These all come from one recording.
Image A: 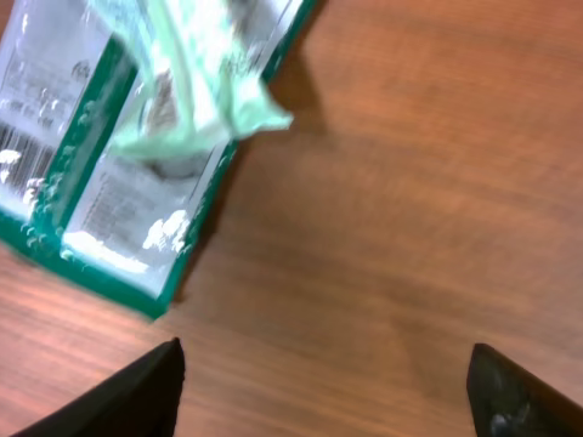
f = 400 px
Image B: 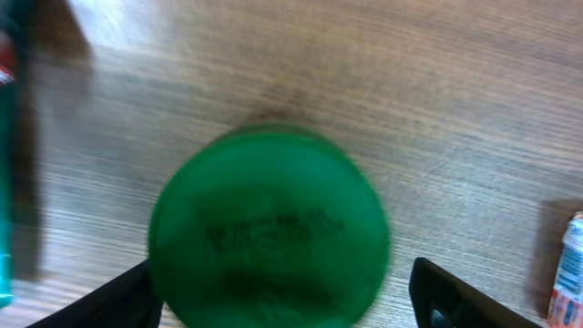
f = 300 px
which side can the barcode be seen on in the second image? right
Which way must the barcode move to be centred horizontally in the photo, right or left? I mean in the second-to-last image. right
